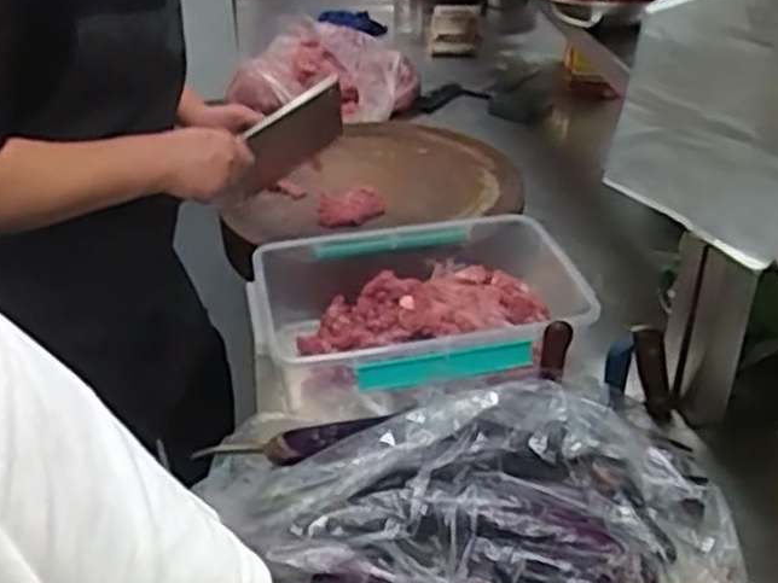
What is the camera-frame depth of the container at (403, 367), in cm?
106.4
